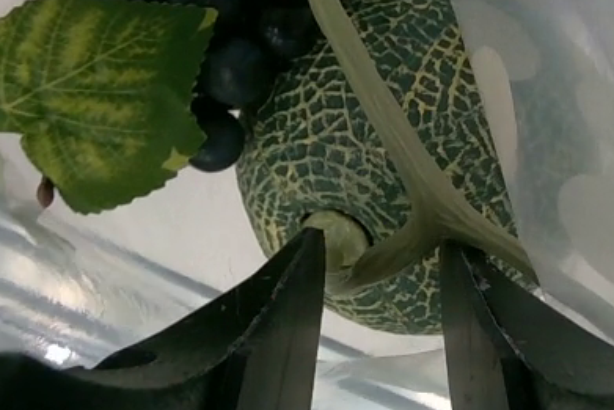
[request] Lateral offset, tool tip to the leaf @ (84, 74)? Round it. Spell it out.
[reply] Seven centimetres to the left
